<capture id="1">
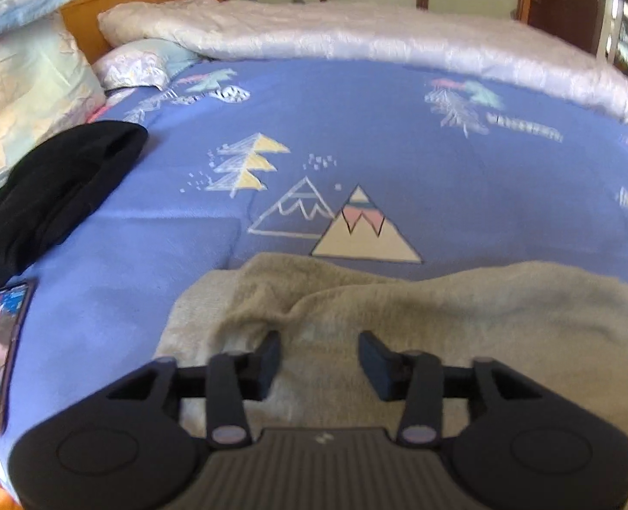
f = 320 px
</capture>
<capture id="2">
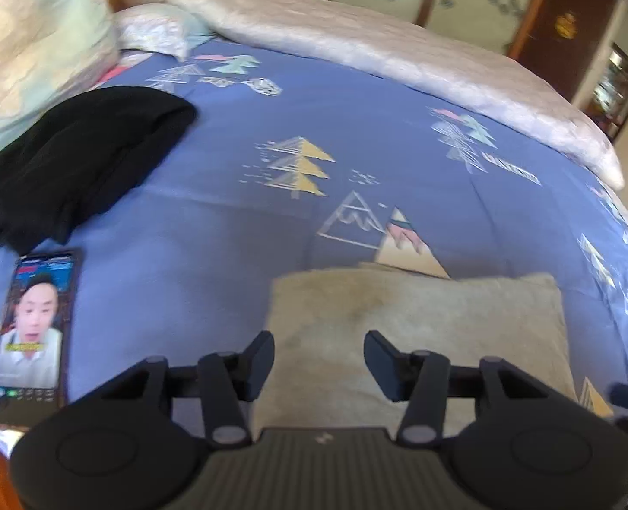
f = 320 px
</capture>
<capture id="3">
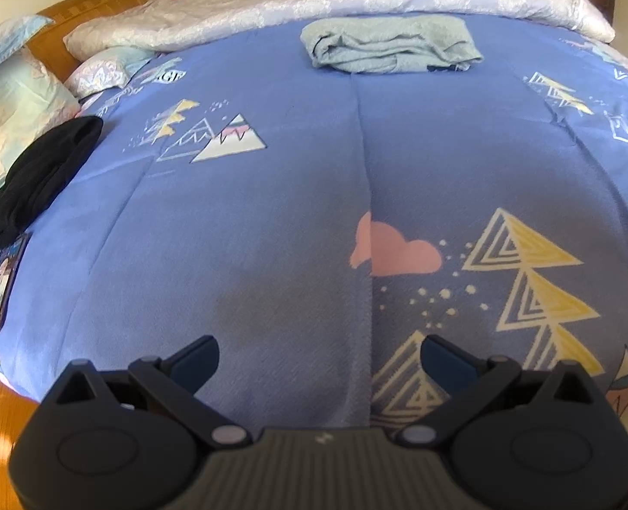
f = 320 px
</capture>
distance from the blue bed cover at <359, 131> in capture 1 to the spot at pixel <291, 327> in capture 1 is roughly thirty-one centimetres
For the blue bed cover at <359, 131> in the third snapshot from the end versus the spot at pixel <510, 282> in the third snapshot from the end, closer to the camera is the spot at pixel <510, 282> in the third snapshot from the end.
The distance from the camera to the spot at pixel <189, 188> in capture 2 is thirty-two centimetres.
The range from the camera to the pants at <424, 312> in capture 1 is seventeen centimetres.
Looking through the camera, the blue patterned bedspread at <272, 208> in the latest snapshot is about twenty-four centimetres away.
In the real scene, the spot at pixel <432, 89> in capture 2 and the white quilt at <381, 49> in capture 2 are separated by seventeen centimetres, point to point.
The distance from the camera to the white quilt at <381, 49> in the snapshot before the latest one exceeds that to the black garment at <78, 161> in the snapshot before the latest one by forty-seven centimetres.
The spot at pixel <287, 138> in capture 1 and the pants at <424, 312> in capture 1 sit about twenty-nine centimetres from each other.
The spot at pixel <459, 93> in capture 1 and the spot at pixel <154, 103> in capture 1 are fifty-nine centimetres apart.
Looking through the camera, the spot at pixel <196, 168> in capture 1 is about thirty-four centimetres away.
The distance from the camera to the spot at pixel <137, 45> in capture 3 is seventy-four centimetres.
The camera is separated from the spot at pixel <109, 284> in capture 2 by twenty-three centimetres.
